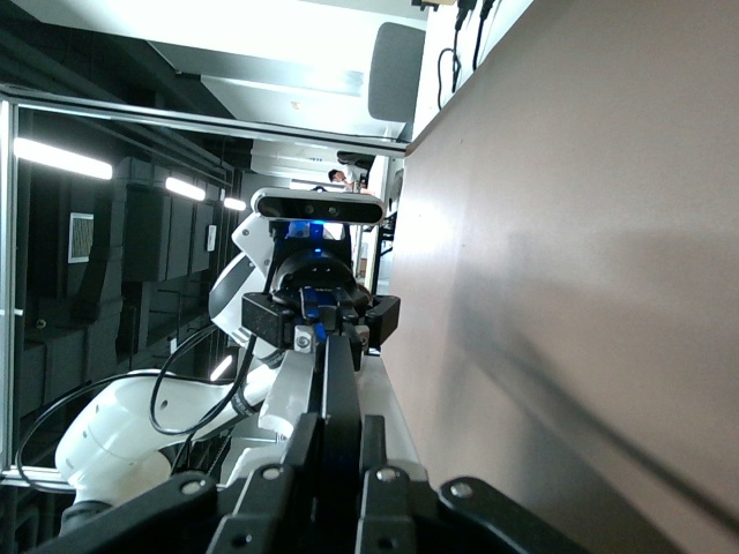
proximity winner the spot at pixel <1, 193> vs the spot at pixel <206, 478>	the spot at pixel <206, 478>
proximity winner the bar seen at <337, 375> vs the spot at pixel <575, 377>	the bar seen at <337, 375>
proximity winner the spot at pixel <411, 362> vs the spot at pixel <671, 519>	the spot at pixel <671, 519>
